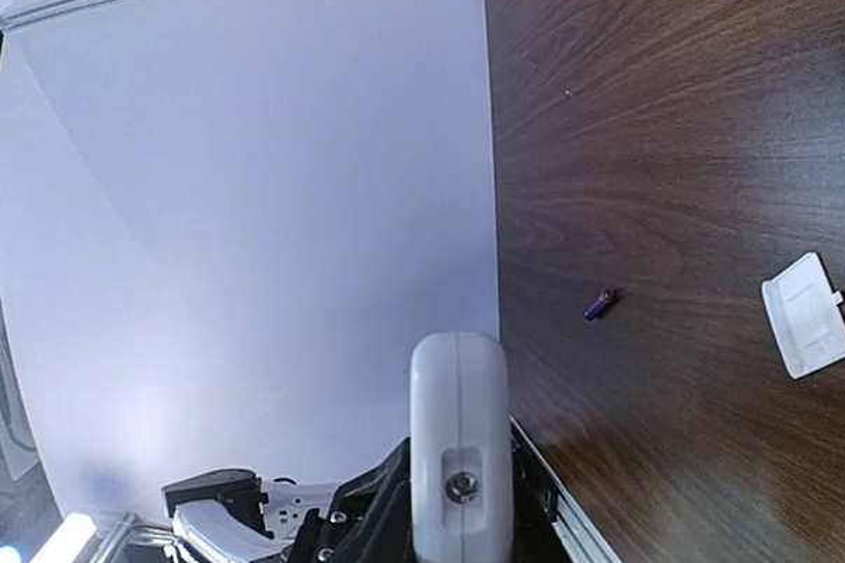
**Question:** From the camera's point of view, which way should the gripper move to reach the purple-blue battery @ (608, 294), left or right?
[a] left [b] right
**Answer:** b

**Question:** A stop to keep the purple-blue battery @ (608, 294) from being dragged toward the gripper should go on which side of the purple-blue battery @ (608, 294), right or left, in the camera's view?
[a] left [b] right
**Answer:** a

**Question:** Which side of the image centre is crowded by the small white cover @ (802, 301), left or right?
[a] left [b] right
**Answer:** b

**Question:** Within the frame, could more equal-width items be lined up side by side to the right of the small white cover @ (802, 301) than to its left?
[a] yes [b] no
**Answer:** b

